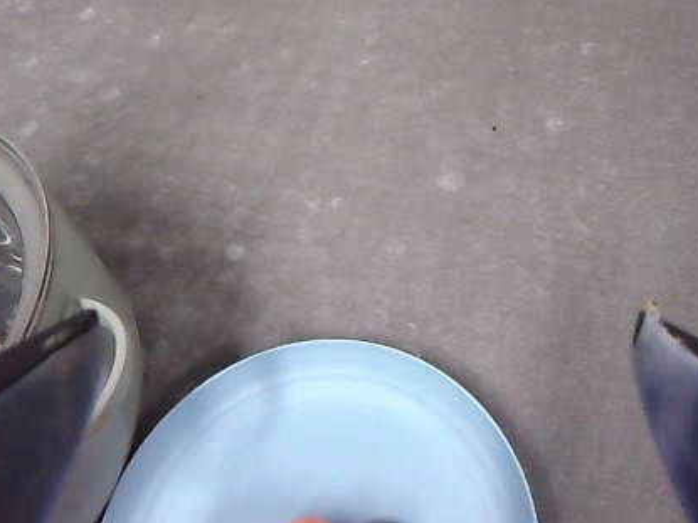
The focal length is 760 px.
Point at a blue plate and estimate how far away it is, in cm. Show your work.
Location: (349, 434)
Opposite edges: (130, 464), (518, 464)
Apparent size = 518 - 130 = 388 px
Actual size ≈ 18.6 cm
Distance from the camera = focal length · actual size / apparent size = 760 · 18.6 / 388 = 36.4 cm
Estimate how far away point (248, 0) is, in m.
0.649
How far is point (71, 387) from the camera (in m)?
0.112
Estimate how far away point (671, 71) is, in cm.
54.5
